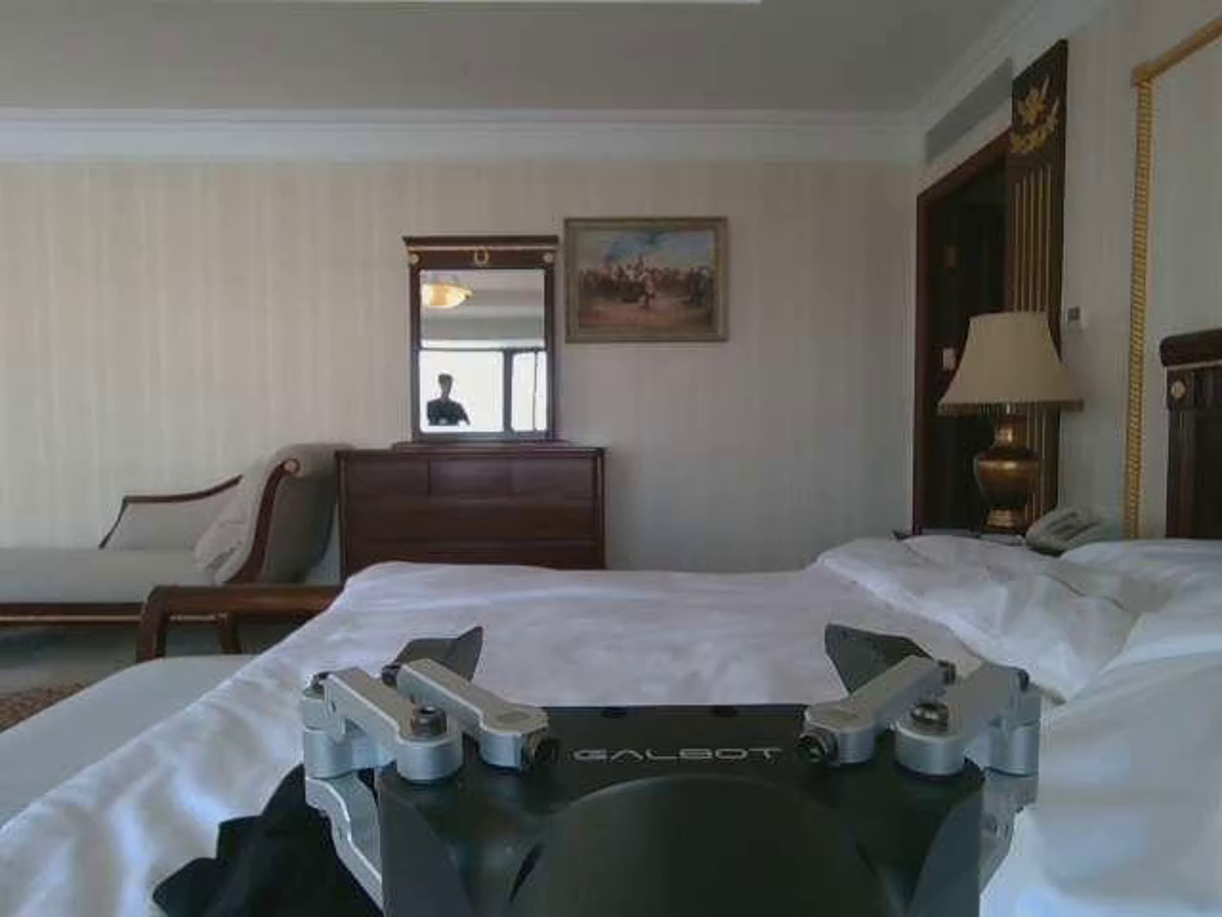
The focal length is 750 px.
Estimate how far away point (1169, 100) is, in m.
2.062
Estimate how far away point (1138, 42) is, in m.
2.176
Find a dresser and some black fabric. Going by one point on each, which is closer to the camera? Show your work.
Dresser: pixel (430, 501), depth ≈ 322.0 cm
Black fabric: pixel (277, 864), depth ≈ 44.8 cm
Depths: 44.8 < 322.0
Answer: black fabric
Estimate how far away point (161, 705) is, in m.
1.354
